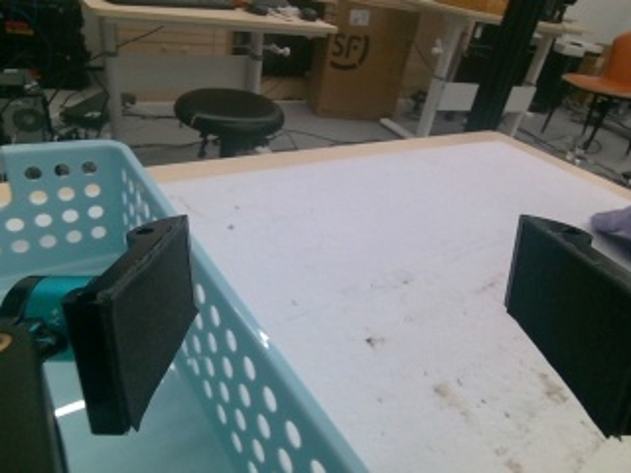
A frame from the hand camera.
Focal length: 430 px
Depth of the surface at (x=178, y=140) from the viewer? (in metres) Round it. 2.0
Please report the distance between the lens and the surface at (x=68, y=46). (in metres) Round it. 2.3
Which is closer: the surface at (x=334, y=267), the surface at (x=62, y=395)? surface at (x=62, y=395)
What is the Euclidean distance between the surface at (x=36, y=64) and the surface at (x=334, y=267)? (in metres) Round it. 2.6
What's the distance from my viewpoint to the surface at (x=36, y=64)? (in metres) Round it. 2.2
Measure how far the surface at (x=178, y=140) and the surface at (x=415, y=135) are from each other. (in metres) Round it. 1.4
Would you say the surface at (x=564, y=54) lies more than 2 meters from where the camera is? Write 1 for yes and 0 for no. 1
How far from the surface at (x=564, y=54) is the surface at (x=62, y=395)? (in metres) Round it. 4.1
